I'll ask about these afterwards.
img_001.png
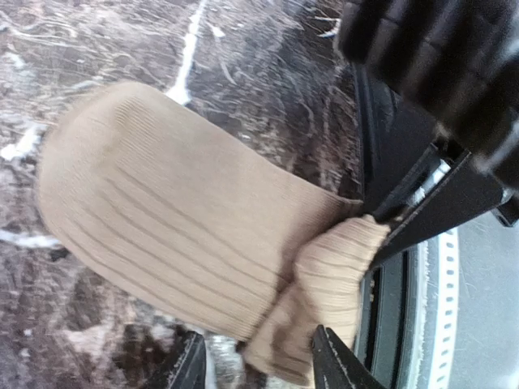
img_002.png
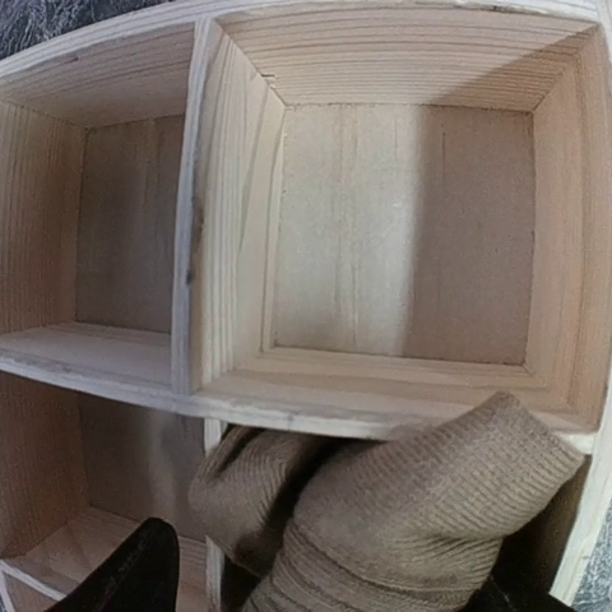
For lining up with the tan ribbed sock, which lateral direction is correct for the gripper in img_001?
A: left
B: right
A

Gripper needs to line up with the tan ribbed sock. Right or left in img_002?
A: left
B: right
B

